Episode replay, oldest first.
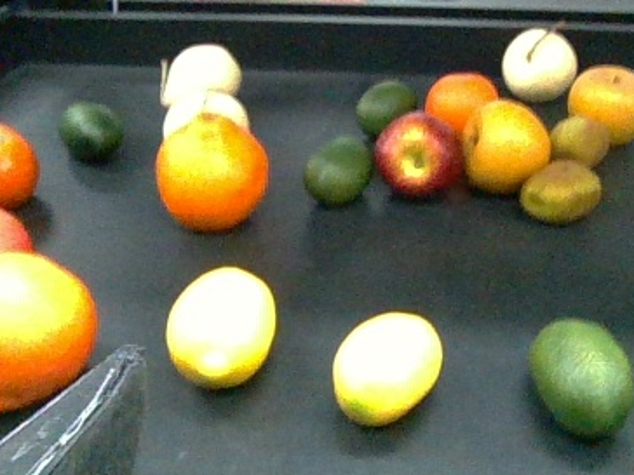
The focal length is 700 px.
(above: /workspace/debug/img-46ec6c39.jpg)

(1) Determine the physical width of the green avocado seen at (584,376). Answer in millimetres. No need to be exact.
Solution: 73 millimeters
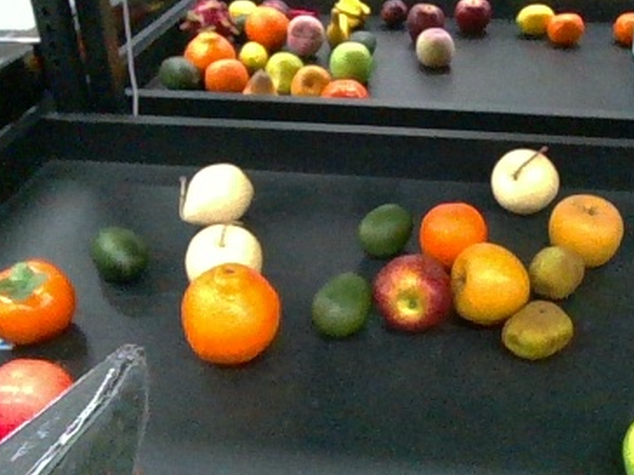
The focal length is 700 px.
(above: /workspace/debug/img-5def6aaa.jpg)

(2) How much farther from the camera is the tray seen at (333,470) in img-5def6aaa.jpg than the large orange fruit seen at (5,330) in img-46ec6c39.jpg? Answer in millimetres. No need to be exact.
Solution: 187 millimeters
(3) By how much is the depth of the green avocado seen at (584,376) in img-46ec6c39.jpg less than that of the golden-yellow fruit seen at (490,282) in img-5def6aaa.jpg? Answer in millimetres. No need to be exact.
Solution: 311 millimeters
